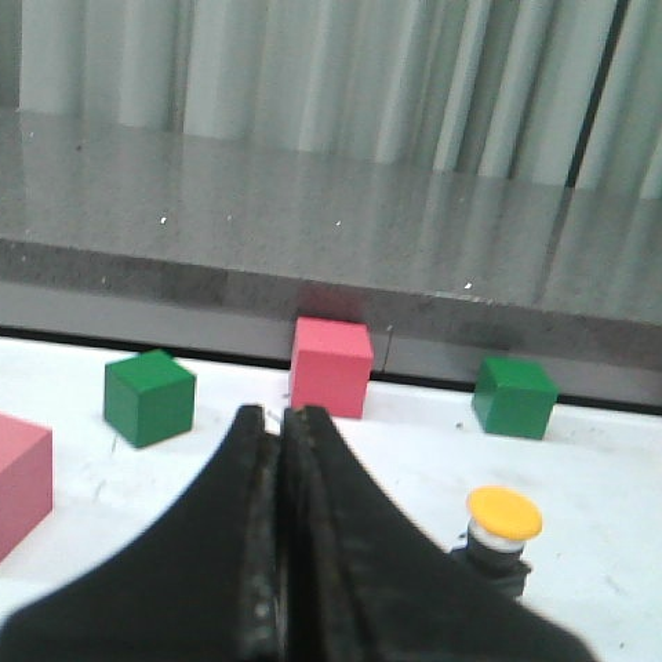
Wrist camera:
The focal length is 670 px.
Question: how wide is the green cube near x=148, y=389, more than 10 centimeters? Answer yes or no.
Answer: No

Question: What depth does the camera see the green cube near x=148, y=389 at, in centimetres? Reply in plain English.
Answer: About 46.2 centimeters.

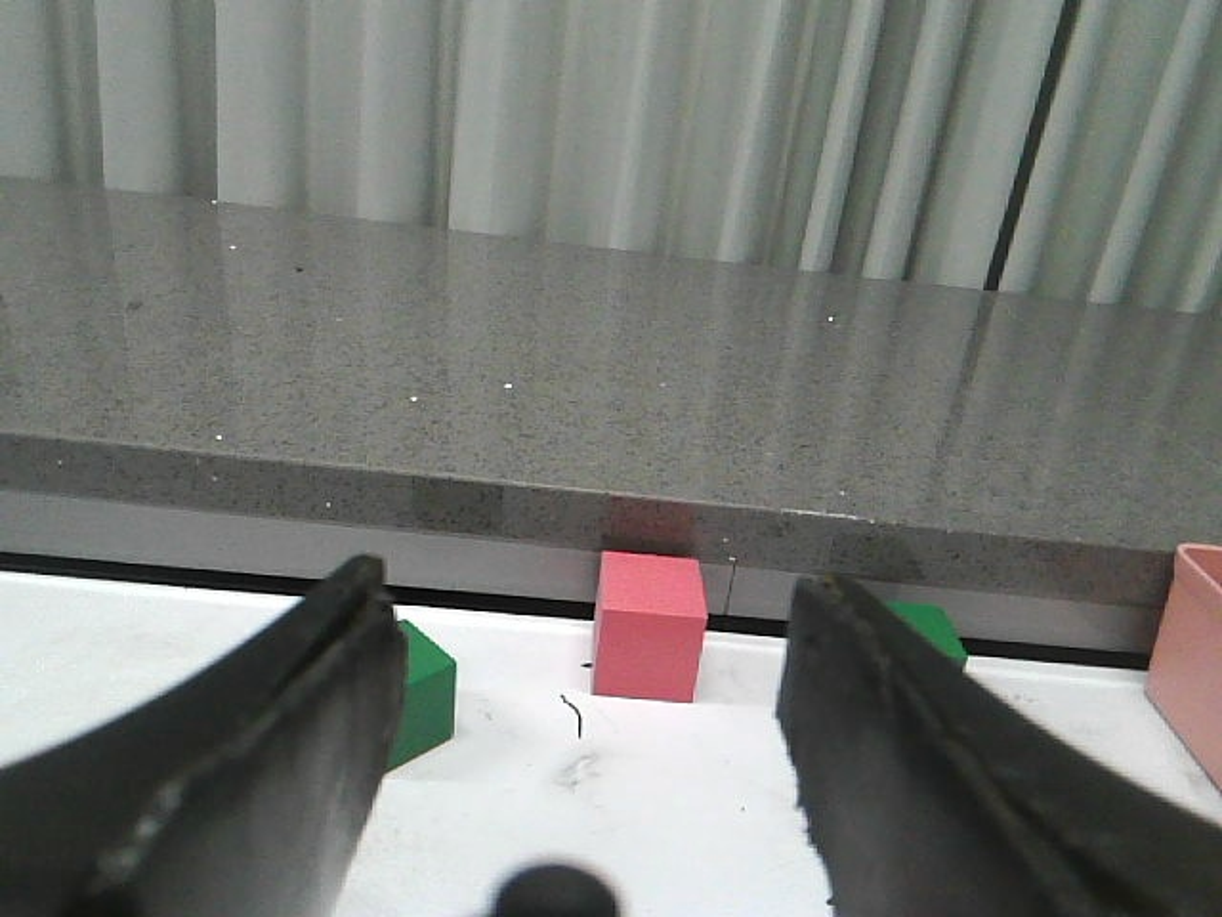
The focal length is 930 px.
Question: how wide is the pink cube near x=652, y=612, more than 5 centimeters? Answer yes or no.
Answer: Yes

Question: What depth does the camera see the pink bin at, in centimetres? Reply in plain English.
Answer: About 55.7 centimeters.

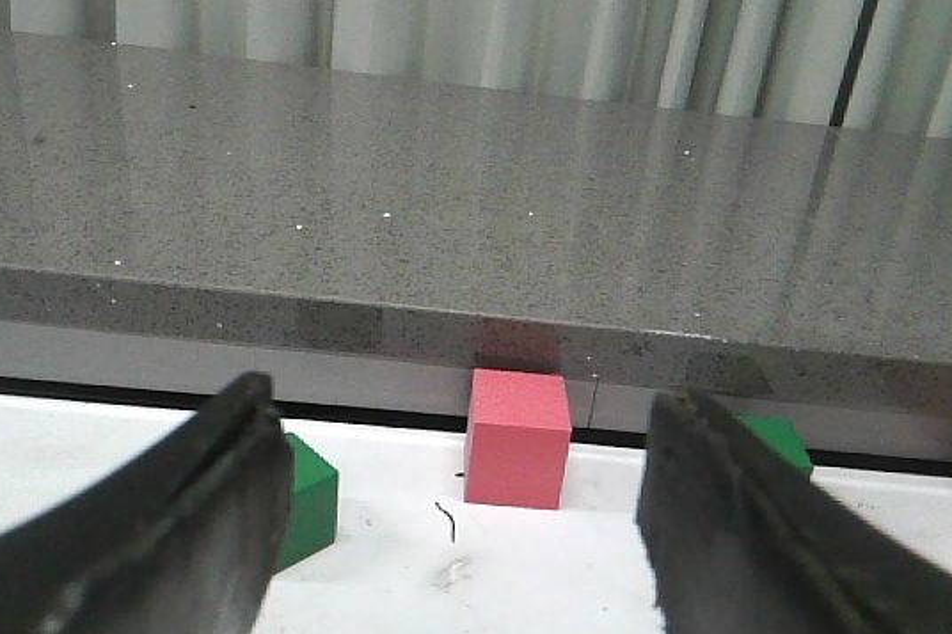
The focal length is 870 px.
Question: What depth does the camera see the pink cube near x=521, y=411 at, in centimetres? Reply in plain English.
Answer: About 53.3 centimeters.

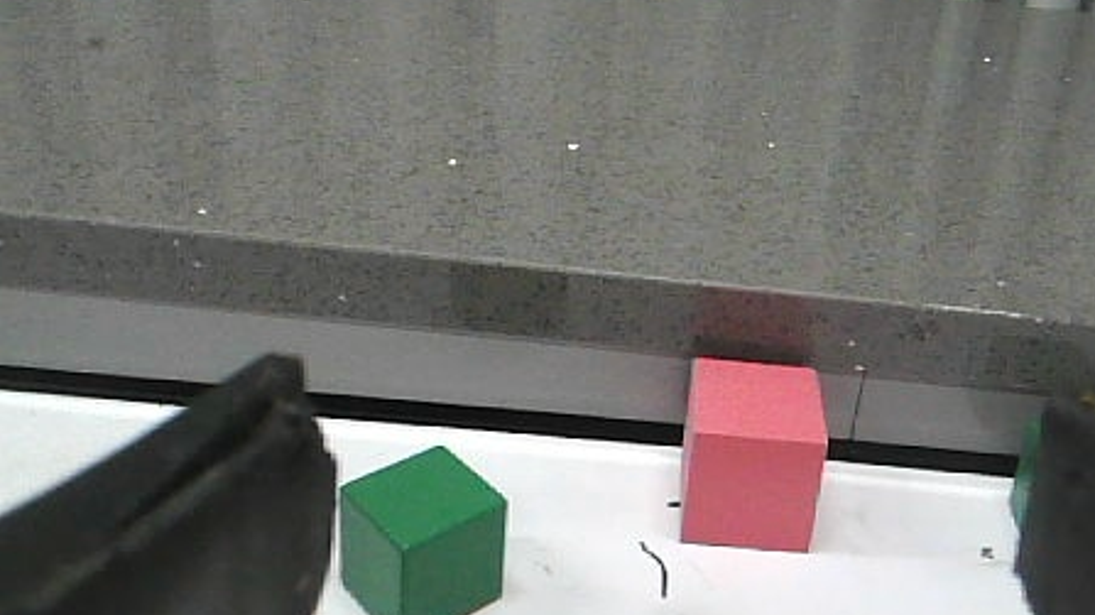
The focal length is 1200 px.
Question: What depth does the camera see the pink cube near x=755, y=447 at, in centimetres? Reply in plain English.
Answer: About 52.0 centimeters.

